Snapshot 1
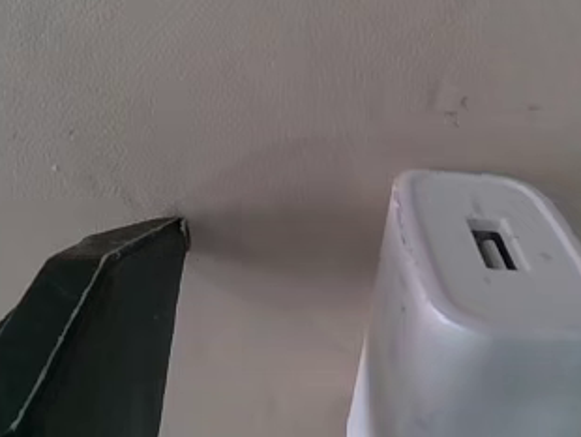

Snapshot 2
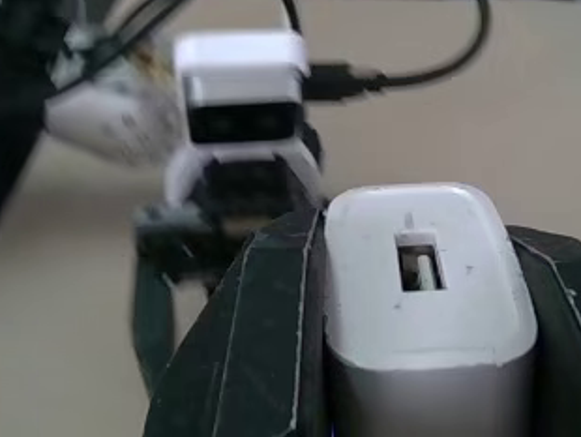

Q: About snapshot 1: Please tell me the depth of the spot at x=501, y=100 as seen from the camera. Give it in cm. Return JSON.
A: {"estimate_cm": 9.9}
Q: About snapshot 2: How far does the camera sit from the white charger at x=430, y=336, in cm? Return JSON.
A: {"estimate_cm": 7.6}
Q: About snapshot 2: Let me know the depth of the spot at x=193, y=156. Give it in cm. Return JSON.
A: {"estimate_cm": 30.0}
